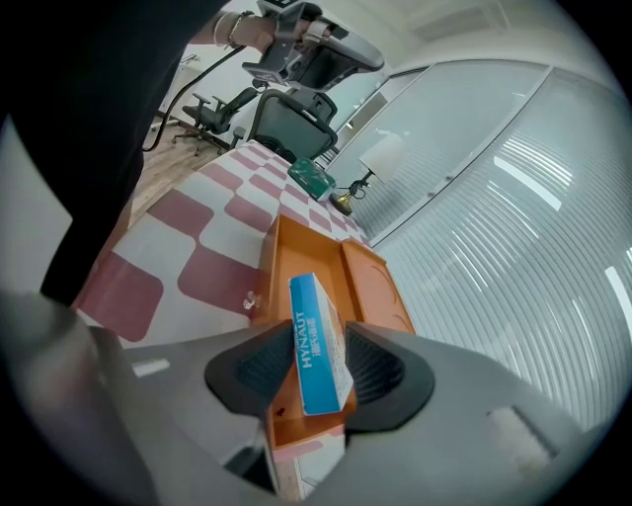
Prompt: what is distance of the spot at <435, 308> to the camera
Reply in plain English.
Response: Around 0.351 m.

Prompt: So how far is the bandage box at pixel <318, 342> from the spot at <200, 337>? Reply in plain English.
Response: I'd say 0.115 m.

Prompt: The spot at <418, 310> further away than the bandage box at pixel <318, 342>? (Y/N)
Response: Y

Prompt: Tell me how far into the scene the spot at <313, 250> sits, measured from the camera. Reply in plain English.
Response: Its depth is about 0.275 m.

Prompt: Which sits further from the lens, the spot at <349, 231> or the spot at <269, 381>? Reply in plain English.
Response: I think the spot at <349, 231>.

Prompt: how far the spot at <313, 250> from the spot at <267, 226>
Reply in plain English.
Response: Straight line: 0.098 m.

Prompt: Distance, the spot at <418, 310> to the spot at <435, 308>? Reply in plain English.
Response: That's roughly 0.055 m.

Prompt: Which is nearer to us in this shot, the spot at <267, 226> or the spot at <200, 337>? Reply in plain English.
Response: It's the spot at <200, 337>.

